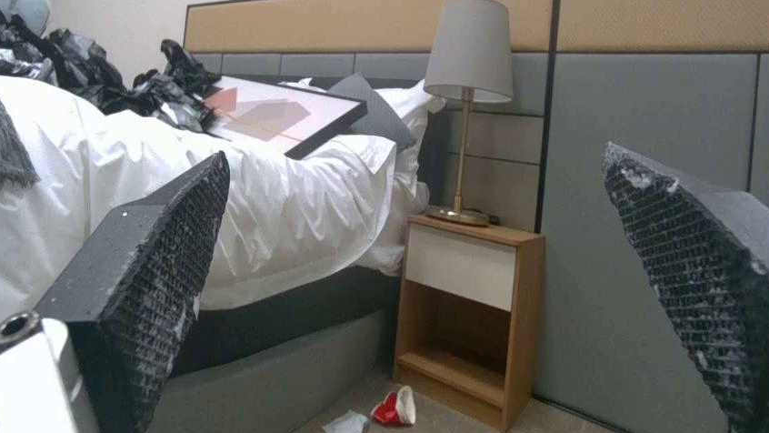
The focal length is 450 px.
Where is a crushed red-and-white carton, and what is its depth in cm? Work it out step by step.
Position in the image: (396, 409)
Edges: (377, 405), (414, 405)
Span in pixels = 414 - 377 = 37 px
True span: about 10.8 cm
Distance from the camera = focal length * true span / span in pixels = 450 * 10.8 / 37 = 131.4 cm
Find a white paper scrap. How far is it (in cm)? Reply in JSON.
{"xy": [348, 426], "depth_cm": 123.8}
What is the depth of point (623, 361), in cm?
141.6
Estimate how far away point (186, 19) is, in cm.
260.1
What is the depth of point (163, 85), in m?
1.482
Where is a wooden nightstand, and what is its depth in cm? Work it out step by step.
Position in the image: (466, 262)
Edges: (398, 317), (537, 332)
Span in pixels = sqrt((537 - 398)^2 + (332 - 317)^2) = 140 px
True span: about 46.7 cm
Distance from the camera = focal length * true span / span in pixels = 450 * 46.7 / 140 = 150.1 cm
